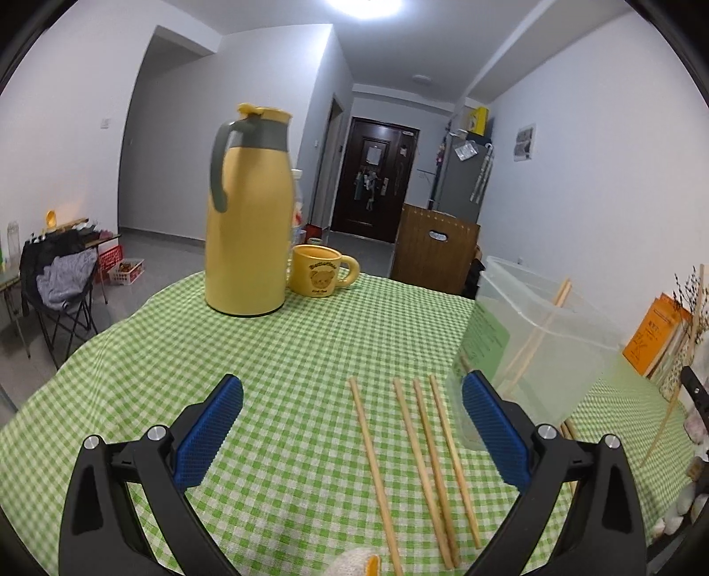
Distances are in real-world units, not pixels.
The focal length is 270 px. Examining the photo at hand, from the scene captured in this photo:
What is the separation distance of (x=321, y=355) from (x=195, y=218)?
3.148 m

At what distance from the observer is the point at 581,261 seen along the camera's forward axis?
106.1 cm

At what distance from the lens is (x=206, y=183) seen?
2.547 m

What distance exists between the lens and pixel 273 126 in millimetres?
321

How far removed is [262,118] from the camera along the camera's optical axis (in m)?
0.307

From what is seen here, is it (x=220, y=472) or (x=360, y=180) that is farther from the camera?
(x=360, y=180)

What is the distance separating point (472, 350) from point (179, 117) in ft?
12.153

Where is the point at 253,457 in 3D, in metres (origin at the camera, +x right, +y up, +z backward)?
(-0.086, -0.139, -0.198)

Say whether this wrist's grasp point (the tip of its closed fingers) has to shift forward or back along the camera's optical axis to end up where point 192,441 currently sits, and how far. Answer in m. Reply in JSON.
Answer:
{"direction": "back", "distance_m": 0.065}

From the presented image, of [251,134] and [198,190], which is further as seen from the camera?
[198,190]

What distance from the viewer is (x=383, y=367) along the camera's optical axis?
362 millimetres

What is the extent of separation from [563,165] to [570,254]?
0.641m

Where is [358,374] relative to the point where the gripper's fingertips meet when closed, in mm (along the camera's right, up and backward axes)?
(8, -60, -207)

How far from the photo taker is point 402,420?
277mm

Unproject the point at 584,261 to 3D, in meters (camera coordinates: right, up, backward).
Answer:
(1.222, 0.198, -1.036)

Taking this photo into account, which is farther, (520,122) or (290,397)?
(520,122)

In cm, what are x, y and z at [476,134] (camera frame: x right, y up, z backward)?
(145.3, 192.0, -251.3)

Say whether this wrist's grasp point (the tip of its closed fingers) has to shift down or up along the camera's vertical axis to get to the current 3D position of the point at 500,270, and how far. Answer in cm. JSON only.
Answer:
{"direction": "up", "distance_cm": 6.3}

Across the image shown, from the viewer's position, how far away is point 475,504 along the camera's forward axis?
18.1 centimetres

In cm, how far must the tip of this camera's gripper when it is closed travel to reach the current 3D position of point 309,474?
13.8

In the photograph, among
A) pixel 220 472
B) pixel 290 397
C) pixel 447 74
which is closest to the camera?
pixel 220 472

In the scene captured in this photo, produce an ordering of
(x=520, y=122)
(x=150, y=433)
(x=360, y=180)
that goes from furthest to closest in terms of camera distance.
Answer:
(x=360, y=180), (x=520, y=122), (x=150, y=433)

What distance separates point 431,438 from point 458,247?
114.9 centimetres

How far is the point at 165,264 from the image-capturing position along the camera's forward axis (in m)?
2.267

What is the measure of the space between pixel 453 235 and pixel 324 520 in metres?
1.288

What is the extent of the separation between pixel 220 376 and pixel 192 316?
14.0 centimetres

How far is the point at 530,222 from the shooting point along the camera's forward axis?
1.667m
